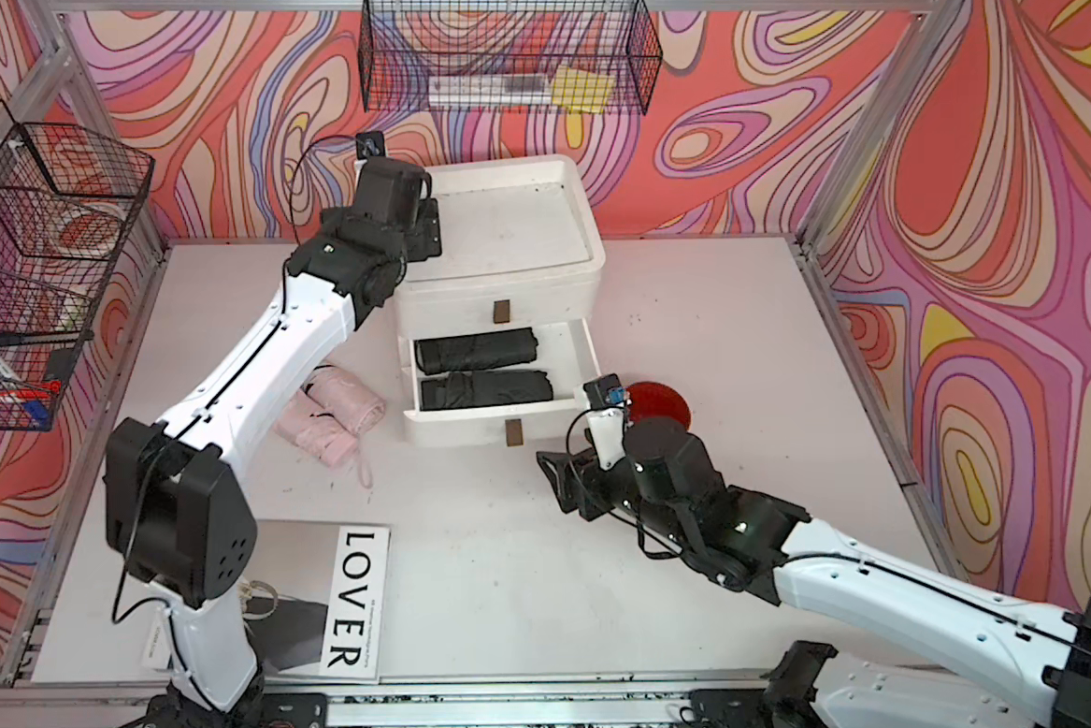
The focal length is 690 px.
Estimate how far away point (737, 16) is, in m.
0.97
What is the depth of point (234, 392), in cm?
50.9
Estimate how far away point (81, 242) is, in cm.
82.7
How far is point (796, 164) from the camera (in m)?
1.16
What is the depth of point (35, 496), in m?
0.93
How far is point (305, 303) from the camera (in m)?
0.57
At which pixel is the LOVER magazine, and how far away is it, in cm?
(317, 599), 80.2 cm
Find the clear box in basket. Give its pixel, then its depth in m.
(495, 90), 0.828 m
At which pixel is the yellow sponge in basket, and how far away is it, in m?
(588, 89), 0.926 m
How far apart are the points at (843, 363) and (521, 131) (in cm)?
62.4
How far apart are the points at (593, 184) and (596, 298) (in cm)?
34.9
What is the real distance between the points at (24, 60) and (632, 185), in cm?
92.6
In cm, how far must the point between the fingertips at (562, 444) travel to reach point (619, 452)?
10.4
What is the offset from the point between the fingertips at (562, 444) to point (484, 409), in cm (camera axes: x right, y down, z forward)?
-9.0, -3.7, 3.7
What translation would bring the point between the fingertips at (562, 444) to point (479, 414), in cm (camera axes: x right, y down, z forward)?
-9.8, -3.1, 2.9
